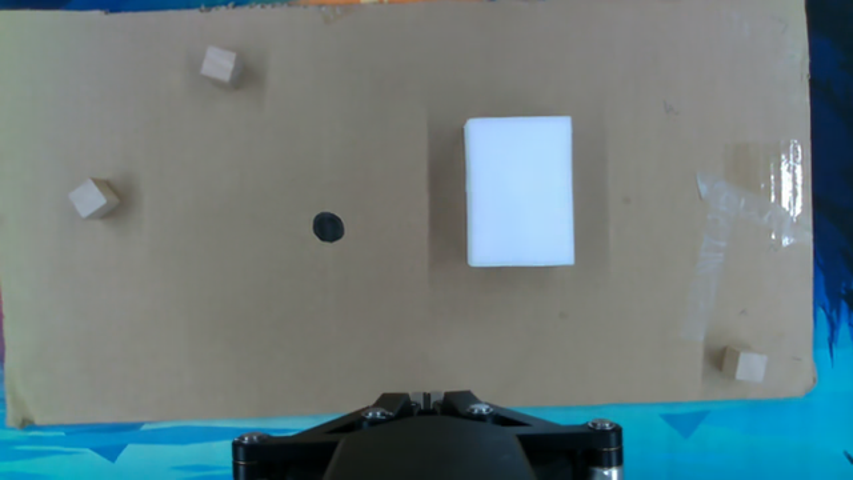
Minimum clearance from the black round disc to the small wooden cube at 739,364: 29.0 cm
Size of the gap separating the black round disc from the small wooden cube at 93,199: 13.2 cm
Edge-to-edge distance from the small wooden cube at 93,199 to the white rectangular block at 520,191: 24.0 cm
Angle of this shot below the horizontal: 88°
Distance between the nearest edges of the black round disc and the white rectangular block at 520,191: 9.0 cm
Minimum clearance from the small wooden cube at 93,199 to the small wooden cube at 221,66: 10.0 cm
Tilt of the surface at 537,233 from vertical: 89°
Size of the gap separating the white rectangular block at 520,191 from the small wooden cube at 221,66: 16.0 cm
